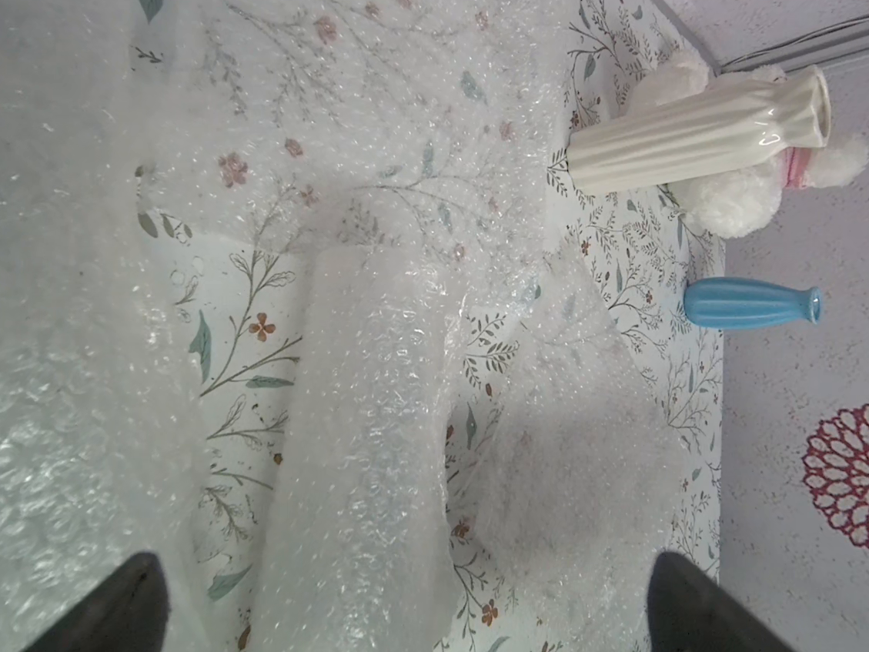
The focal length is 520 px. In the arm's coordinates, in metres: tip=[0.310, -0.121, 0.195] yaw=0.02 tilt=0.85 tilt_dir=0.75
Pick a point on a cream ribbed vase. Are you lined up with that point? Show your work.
Cream ribbed vase: pixel (695, 141)
Where the gripper would land if lowered straight down: (153, 424)
Gap right in the image ≈ 0.354 m
Gap up in the image ≈ 0.169 m
Image right, in the arm's axes = (cos(yaw), sin(yaw)) = (cos(0.02), sin(0.02)) = (1.000, 0.020)
Image up, in the arm's axes = (-sin(yaw), cos(yaw)) = (-0.020, 1.000)
Move = gap right * image right + gap up * image up = 0.354 * (1.000, 0.020) + 0.169 * (-0.020, 1.000) = (0.351, 0.176) m
Goal = tip + move = (0.310, -0.121) + (0.351, 0.176) = (0.661, 0.055) m
Length of the move = sqrt(0.351^2 + 0.176^2) = 0.393 m
Lined up (within 0.02 m)? 0.393 >= 0.02, so no
